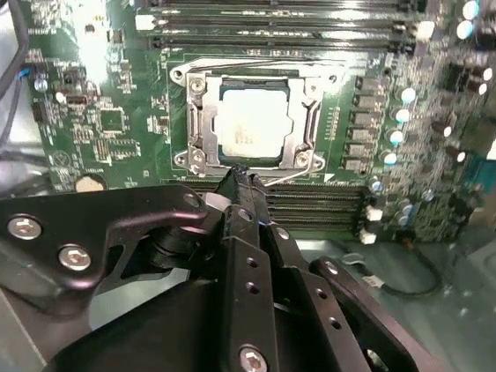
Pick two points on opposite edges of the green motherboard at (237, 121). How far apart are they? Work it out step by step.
Physical size ≈ 28.5 cm
Edge pixels: (36, 121), (494, 121)
Size in pixels = 494 − 36 = 458 px
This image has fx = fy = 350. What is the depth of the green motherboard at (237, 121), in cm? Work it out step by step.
Depth = focal length × physical size / size in pixels = 350 × 28.5 / 458 = 21.8 cm
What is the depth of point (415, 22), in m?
0.182
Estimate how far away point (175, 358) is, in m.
0.064
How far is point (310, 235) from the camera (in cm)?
26.8
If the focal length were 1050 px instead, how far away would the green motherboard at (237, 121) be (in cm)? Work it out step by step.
Depth = focal length × physical size / size in pixels = 1050 × 28.5 / 458 = 65.3 cm
